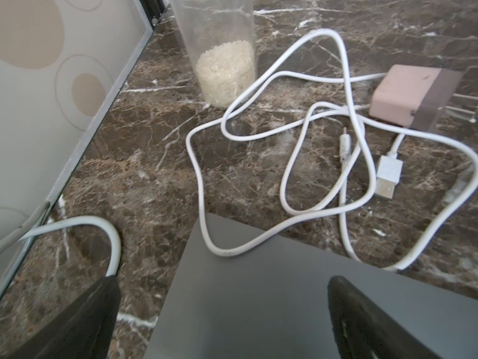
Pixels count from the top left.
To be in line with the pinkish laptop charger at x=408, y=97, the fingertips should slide fourteen centimetres right.
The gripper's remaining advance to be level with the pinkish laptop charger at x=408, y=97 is ten centimetres.
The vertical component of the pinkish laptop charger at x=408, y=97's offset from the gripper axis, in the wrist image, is six centimetres up.
